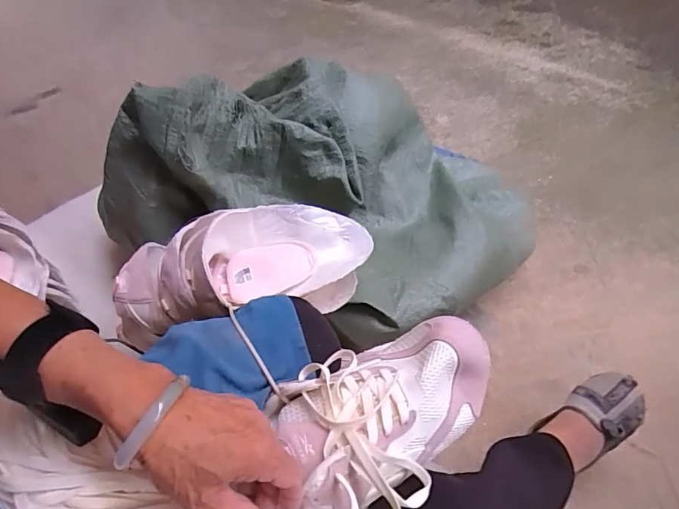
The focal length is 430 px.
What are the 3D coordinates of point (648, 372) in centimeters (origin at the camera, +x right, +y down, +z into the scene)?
(55.6, 21.4, 83.2)

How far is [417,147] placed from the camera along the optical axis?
3.040ft

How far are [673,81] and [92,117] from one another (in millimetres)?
1931

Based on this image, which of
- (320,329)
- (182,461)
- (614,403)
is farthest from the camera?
(614,403)

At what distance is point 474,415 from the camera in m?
0.380

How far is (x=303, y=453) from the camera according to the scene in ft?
1.083

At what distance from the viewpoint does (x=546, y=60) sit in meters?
1.669

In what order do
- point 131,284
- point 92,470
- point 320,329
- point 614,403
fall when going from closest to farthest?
point 92,470, point 320,329, point 131,284, point 614,403

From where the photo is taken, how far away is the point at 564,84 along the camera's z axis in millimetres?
1549

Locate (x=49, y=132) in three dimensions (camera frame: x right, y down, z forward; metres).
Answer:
(-0.936, -0.396, 1.303)

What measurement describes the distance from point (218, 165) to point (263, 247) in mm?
230

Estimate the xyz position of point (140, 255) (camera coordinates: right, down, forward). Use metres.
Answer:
(-0.290, 0.002, 0.598)

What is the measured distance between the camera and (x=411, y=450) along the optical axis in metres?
0.350

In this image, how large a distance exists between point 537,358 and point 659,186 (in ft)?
2.302

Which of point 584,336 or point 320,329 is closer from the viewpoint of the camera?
point 320,329

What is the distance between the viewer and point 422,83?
145.9 centimetres

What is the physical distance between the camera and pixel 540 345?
2.817ft

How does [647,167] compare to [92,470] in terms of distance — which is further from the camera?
[647,167]

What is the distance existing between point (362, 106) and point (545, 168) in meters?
0.645

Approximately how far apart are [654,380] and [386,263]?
20.71 inches

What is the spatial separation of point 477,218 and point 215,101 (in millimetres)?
496

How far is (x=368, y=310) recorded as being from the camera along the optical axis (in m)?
0.660

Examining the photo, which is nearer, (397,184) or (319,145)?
(319,145)
